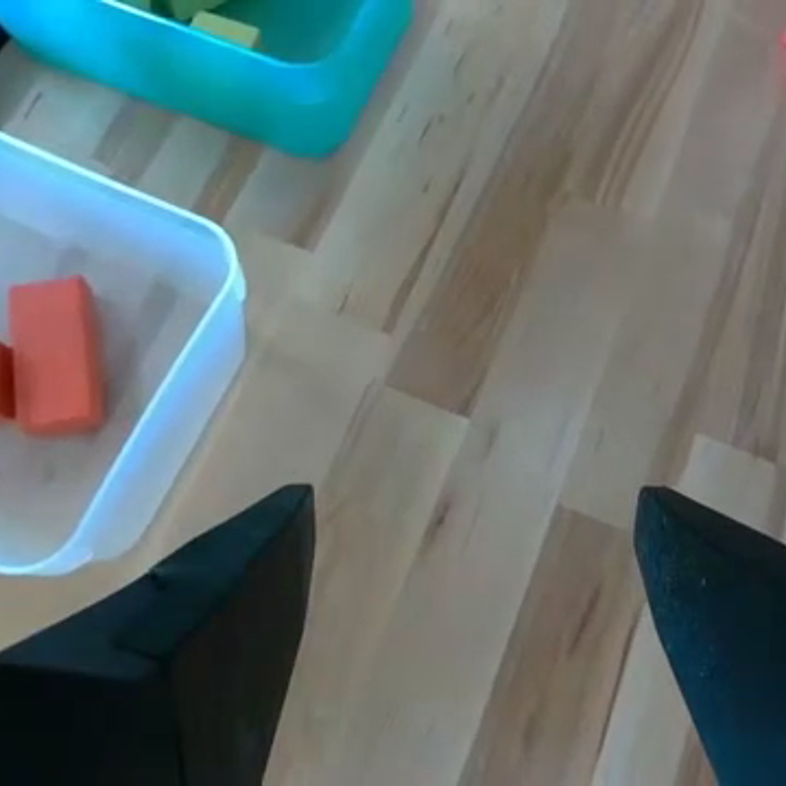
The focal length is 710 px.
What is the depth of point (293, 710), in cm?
24.8
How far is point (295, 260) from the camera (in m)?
0.304
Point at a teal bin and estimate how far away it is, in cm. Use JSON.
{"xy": [284, 94], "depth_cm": 27.7}
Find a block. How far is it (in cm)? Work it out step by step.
Pixel: (53, 317)
Endpoints: (51, 280), (62, 432)
Size in pixels = √((62 - 51)² + (432 - 280)²) = 152 px
Physical size ≈ 6.1 cm
Depth = focal length · physical size / size in pixels = 710 · 6.1 / 152 = 28.5 cm
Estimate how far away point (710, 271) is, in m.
0.309
